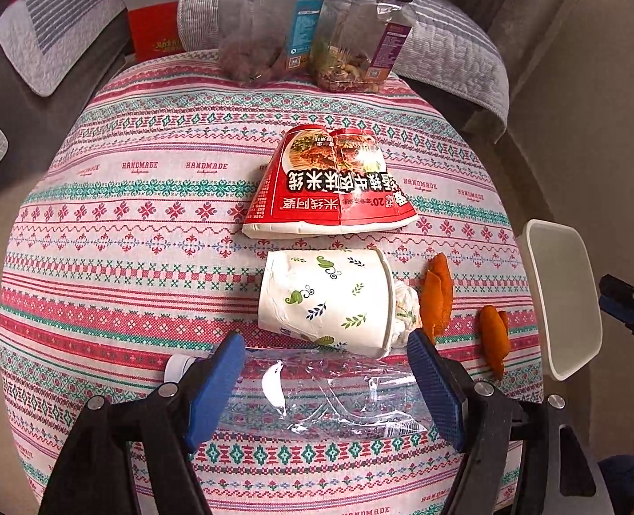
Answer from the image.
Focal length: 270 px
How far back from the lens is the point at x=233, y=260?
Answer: 20.9 cm
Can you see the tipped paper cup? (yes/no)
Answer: yes
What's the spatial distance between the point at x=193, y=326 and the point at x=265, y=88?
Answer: 27.0 cm
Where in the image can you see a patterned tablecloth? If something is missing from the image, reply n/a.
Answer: x=109, y=256
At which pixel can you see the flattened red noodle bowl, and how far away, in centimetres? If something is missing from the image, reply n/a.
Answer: x=327, y=185, 19.1 cm
